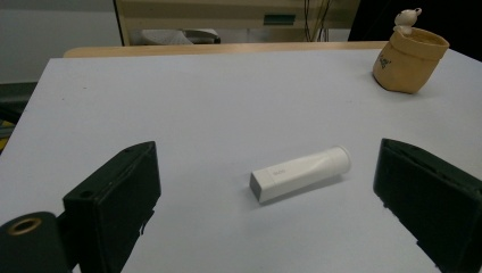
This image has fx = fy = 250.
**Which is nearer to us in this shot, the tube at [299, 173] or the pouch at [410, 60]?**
The tube

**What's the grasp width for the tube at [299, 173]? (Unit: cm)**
2.3 cm

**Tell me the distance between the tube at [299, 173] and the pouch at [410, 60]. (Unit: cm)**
27.0 cm

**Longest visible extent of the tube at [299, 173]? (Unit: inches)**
3.5 in

